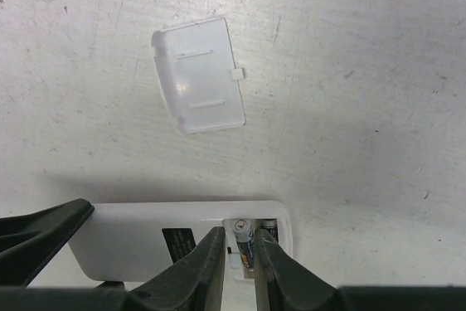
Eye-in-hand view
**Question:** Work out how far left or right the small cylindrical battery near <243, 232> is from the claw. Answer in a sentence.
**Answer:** Measured left/right from the fingertips, the small cylindrical battery near <243, 232> sits 2mm to the right.

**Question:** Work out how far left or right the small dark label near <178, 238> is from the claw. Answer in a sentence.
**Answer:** Measured left/right from the fingertips, the small dark label near <178, 238> sits 33mm to the left.

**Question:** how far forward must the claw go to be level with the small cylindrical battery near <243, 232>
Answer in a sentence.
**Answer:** To be level with the small cylindrical battery near <243, 232>, the gripper must still advance 9mm.

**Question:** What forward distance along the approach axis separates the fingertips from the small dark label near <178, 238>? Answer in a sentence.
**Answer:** Only counting the approach direction, the small dark label near <178, 238> is forward of the fingertip plane by 14mm.

